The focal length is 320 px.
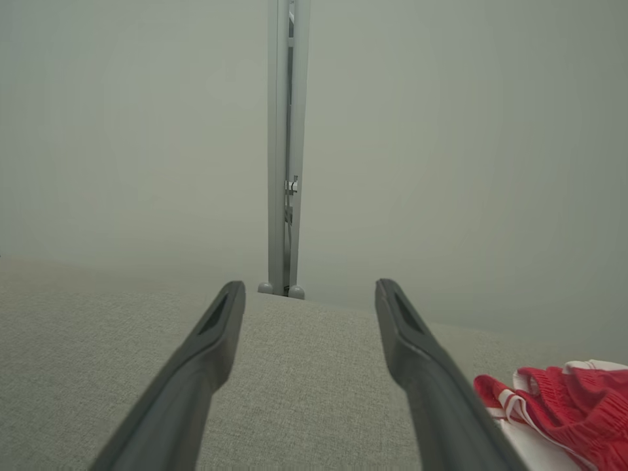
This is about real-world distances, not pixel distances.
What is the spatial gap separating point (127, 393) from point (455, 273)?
0.585 meters

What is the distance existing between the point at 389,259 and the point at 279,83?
410 mm

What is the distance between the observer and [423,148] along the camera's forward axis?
60.3 centimetres

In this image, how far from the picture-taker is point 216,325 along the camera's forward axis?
3.49 inches

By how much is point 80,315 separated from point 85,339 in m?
0.065

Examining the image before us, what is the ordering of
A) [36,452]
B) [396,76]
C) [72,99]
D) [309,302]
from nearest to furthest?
1. [36,452]
2. [309,302]
3. [396,76]
4. [72,99]

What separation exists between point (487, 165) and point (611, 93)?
0.650 feet

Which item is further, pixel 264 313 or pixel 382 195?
pixel 382 195

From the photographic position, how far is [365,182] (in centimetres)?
64.5

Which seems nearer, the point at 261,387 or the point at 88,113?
the point at 261,387

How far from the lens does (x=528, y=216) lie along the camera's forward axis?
22.88 inches

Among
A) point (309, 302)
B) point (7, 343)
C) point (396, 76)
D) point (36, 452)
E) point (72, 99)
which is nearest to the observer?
point (36, 452)

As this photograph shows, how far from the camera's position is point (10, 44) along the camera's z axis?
736 mm

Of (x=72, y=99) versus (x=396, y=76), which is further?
(x=72, y=99)

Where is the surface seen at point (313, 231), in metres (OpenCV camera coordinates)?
(-0.003, -0.009, 0.701)

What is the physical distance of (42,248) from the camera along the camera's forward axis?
89.0 cm

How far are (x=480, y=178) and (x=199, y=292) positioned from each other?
51.5cm

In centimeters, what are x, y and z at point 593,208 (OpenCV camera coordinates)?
(47.2, -4.6, 55.0)

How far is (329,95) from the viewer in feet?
2.051

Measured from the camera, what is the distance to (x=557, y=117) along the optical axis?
535 millimetres

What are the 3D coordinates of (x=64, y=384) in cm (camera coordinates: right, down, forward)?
(-22.0, 13.1, 26.2)

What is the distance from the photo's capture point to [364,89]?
0.606 meters

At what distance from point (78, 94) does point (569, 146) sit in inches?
39.01
